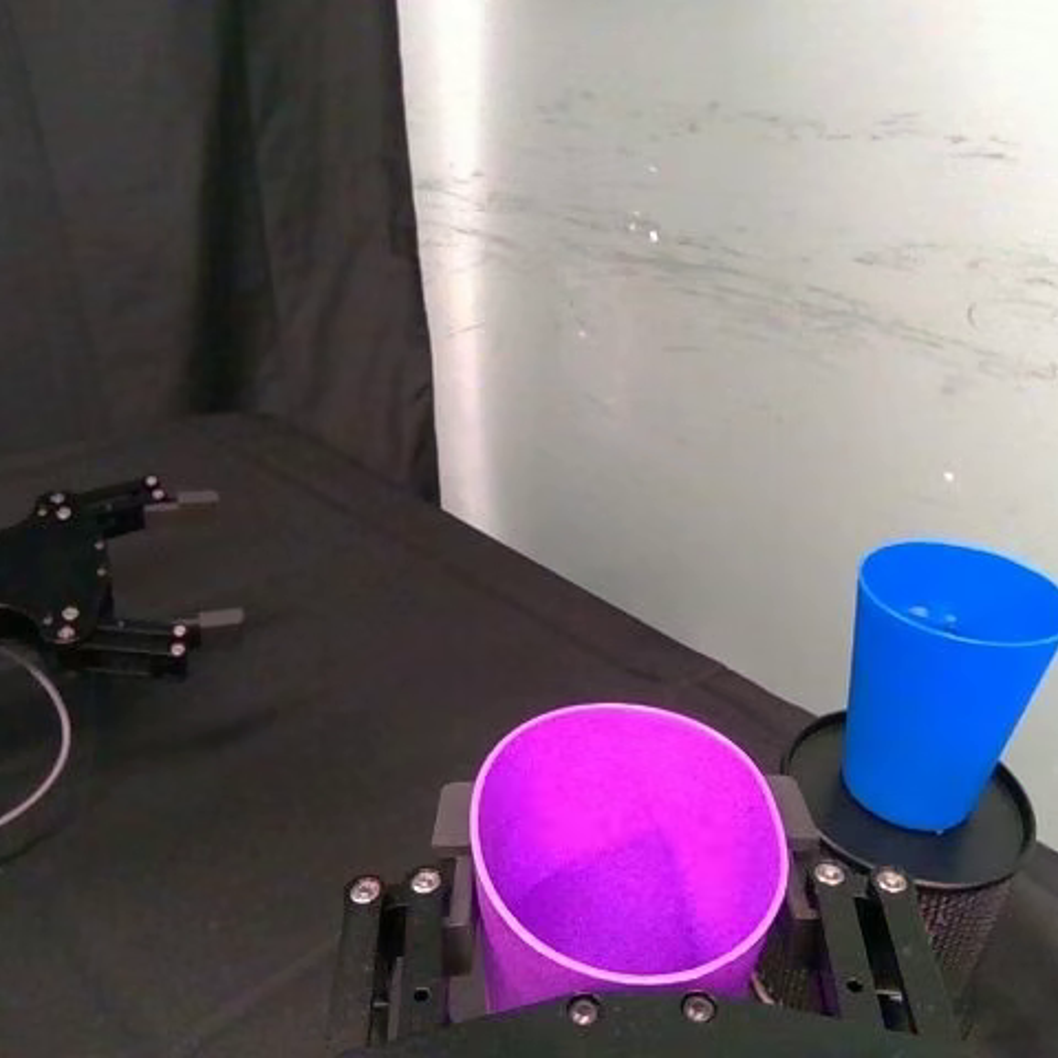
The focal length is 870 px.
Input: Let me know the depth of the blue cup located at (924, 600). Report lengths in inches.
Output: Looks like 11.9 in.
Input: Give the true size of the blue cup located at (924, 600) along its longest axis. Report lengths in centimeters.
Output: Roughly 9.5 cm.
